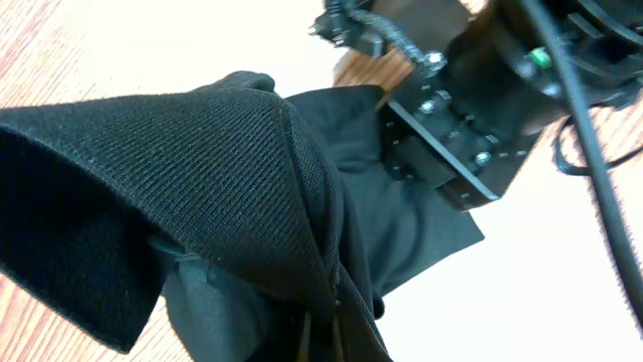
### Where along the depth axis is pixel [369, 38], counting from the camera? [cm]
16.1 centimeters

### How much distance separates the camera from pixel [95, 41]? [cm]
26.2 centimeters

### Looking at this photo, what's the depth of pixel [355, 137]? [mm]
241 millimeters

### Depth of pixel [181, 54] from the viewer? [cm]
26.1 centimeters

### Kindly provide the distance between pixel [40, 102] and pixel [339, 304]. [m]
0.316 meters

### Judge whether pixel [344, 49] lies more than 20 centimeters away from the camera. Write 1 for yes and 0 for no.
1

